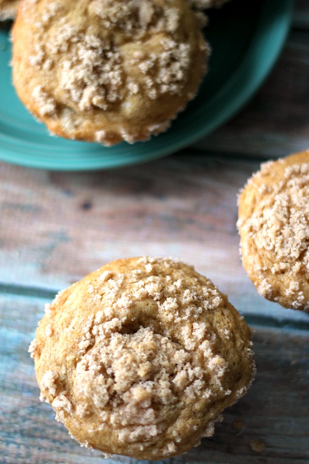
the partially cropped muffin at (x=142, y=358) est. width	8cm.
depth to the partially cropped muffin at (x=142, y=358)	23cm.
